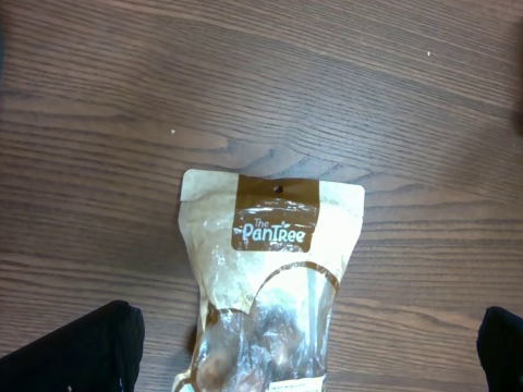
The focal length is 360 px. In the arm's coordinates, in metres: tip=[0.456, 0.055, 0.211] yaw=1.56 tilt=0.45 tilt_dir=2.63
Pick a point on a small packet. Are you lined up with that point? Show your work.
Small packet: at (270, 230)
Spot straight below the gripper: (250, 223)
Error right in the image: about 0.016 m
Error up in the image: about -0.007 m
Image right, in the arm's axes = (cos(yaw), sin(yaw)) = (cos(1.56), sin(1.56)) = (0.011, 1.000)
Image up, in the arm's axes = (-sin(yaw), cos(yaw)) = (-1.000, 0.011)
Move = error right * image right + error up * image up = 0.016 * (0.011, 1.000) + (-0.007) * (-1.000, 0.011) = (0.007, 0.016) m
Goal = tip + move = (0.456, 0.055) + (0.007, 0.016) = (0.463, 0.071) m
Distance to move = sqrt(0.007^2 + 0.016^2) = 0.017 m
Lined up (within 0.02 m)? 0.017 < 0.02, so yes
